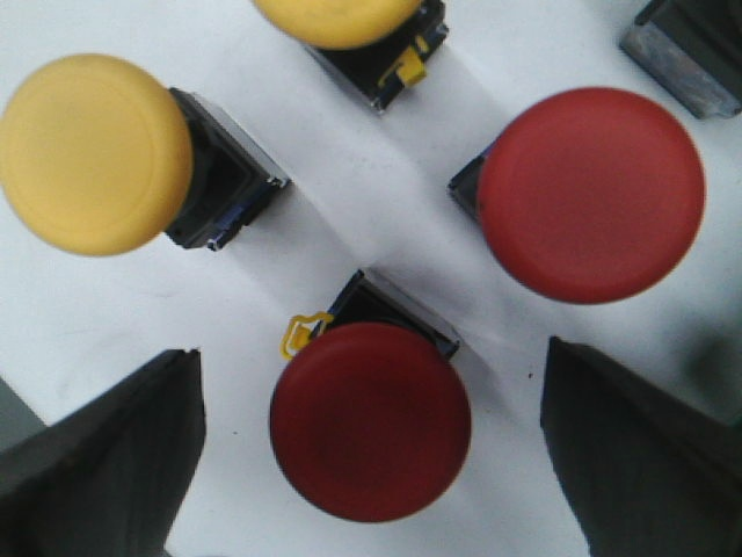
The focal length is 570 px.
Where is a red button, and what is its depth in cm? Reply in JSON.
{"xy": [591, 200], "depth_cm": 10.1}
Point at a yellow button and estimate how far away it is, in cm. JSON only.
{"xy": [96, 156], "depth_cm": 10.6}
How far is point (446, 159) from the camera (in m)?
0.176
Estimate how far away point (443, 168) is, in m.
0.176
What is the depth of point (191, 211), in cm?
14.4
